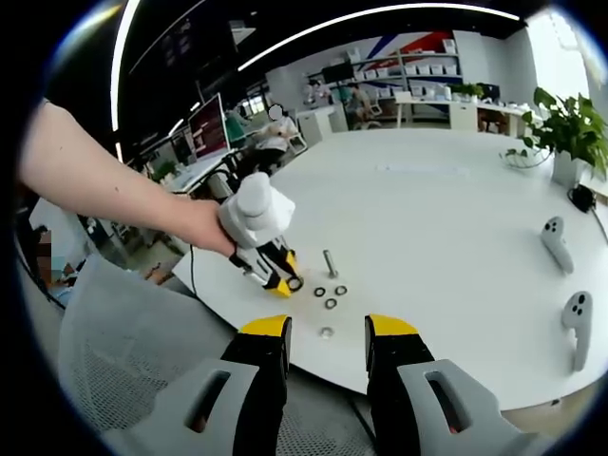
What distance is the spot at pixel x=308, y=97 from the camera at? 178.4 in
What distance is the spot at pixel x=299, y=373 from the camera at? 8.7 in
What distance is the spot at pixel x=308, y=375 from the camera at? 8.5 in
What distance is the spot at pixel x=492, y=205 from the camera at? 13.5 in
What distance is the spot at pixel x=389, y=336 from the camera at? 3.3 in
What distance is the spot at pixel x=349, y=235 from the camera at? 16.1 in
